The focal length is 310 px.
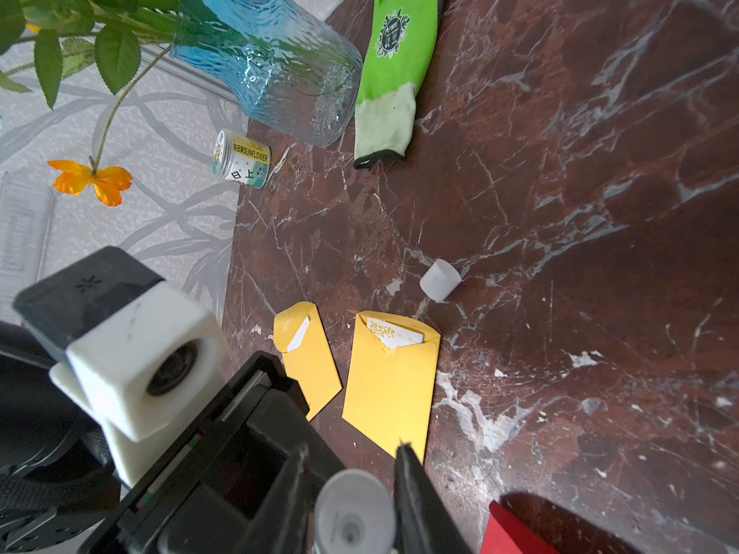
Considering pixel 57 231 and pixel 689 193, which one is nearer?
pixel 689 193

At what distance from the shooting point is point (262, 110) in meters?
0.356

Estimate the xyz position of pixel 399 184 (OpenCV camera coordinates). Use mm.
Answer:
(28, -86, 316)

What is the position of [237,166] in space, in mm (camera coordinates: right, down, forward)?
(-244, -188, 556)

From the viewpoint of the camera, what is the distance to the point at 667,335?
0.163m

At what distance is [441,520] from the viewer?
0.068 metres

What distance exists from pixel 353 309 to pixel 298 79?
24.8 cm

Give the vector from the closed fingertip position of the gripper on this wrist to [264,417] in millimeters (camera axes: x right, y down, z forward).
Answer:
(-40, 6, 38)

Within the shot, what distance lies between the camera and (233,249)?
0.710 metres

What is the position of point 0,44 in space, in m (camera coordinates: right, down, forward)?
(-0.240, -0.141, 0.187)

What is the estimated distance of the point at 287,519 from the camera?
6.7 centimetres

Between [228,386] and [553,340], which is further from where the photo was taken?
[553,340]

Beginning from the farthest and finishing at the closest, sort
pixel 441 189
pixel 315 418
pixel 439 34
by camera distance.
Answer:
1. pixel 315 418
2. pixel 439 34
3. pixel 441 189

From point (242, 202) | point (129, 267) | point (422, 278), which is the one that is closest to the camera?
point (129, 267)

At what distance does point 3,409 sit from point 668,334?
302mm

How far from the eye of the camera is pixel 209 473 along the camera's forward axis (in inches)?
4.75

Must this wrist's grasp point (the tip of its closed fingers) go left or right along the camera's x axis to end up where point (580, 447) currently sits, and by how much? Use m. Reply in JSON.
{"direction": "right", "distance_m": 0.124}

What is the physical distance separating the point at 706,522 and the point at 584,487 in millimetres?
45

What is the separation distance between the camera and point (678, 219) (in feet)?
0.543

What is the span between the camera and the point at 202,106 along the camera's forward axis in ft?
2.332

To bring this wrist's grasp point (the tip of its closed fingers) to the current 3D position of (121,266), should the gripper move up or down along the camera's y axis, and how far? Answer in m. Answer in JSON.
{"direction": "up", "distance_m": 0.054}

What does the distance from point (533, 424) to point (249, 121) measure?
77.6 cm

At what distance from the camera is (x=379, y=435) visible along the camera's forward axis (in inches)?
11.61

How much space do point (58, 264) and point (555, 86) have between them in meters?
0.820

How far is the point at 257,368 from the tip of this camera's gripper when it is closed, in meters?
0.087

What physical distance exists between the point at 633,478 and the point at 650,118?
0.175 metres

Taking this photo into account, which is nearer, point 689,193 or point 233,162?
point 689,193
